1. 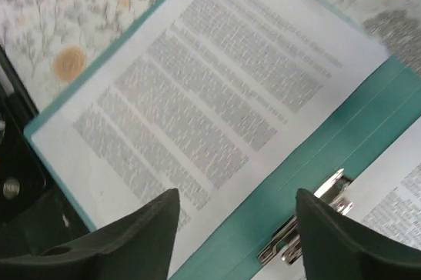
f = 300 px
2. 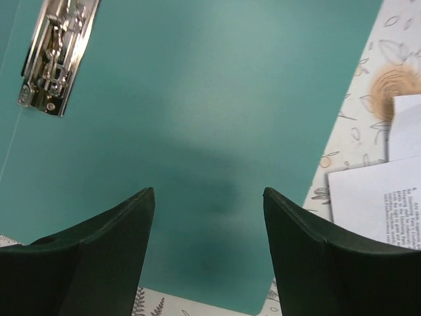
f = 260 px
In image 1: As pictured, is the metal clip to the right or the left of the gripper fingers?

right

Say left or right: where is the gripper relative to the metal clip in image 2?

right

